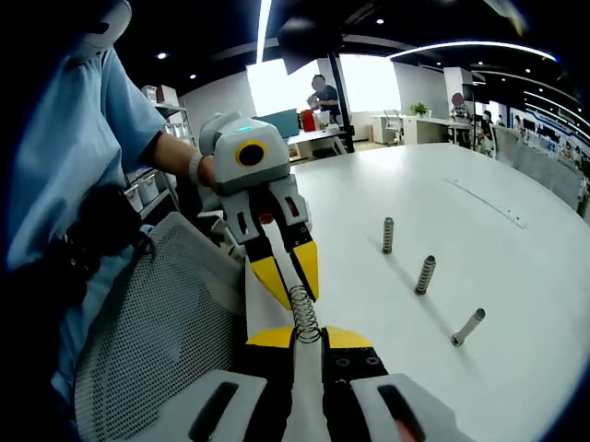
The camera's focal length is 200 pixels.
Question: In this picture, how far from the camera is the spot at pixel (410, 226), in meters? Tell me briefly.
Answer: From where the picture was taken, the spot at pixel (410, 226) is about 0.324 m away.

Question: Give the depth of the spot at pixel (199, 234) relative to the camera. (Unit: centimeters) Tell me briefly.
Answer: The distance from the camera to the spot at pixel (199, 234) is 28.8 cm.

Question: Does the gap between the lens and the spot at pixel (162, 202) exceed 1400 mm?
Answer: yes

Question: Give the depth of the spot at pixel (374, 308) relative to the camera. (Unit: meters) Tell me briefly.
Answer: From the lens, the spot at pixel (374, 308) is about 0.214 m away.

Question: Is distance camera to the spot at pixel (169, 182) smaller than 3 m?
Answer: yes

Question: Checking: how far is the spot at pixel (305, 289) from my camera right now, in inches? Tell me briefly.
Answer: In camera coordinates, the spot at pixel (305, 289) has a depth of 6.2 in.

